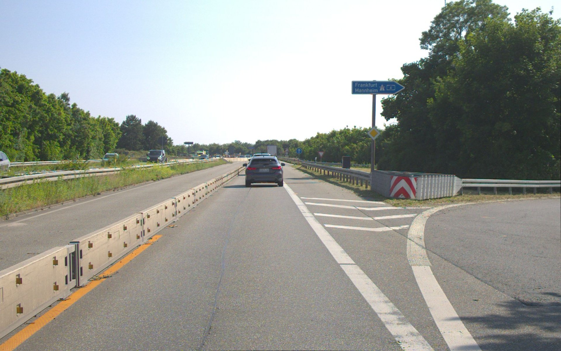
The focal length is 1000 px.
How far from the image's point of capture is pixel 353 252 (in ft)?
52.2

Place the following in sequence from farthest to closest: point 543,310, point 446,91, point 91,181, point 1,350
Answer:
1. point 446,91
2. point 91,181
3. point 543,310
4. point 1,350

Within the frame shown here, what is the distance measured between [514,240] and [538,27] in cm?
4050

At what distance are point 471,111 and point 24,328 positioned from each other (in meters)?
52.7

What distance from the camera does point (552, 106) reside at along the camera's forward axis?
5526cm

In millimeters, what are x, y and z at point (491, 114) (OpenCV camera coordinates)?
(12960, -3489, 60852)

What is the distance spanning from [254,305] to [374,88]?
47.3 m

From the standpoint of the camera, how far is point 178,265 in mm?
14154

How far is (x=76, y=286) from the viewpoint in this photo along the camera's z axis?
1101 centimetres

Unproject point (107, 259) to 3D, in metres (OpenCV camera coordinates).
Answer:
(-2.21, 1.12, 12.94)

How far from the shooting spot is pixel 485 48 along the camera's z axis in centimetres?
5854

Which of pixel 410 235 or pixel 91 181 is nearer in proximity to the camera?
pixel 410 235

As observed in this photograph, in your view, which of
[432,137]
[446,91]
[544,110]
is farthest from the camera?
[432,137]

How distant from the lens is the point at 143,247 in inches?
648

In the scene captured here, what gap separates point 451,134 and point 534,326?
182 feet

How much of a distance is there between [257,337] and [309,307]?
184 centimetres

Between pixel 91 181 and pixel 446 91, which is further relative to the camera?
pixel 446 91

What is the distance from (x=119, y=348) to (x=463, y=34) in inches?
2589

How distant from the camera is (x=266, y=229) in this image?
2073 centimetres

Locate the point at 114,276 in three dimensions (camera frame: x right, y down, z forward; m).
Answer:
(-2.11, 1.34, 12.87)

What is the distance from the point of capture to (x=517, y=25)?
58025 mm

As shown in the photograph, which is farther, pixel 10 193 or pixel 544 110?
pixel 544 110

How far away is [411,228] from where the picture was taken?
21307mm
